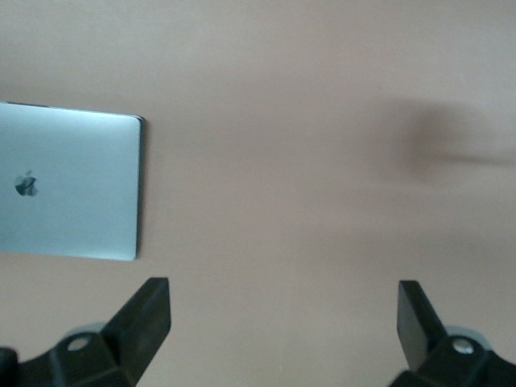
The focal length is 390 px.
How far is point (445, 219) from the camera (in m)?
0.601
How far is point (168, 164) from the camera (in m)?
0.558
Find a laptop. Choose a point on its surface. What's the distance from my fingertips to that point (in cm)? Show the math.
Where the fingertips would meet: pixel (287, 288), depth ≈ 16.4 cm
Laptop: pixel (62, 165), depth ≈ 54.0 cm
Ahead = object depth - fingertip depth = 54.0 - 16.4 = 37.6 cm
Right of the fingertips ≈ -33.8 cm
Down from the fingertips ≈ -3.3 cm
Total distance = √(ahead² + right² + down²) = √(37.6² + (-33.8)² + (-3.3)²) = 50.7 cm
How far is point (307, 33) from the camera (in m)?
0.547
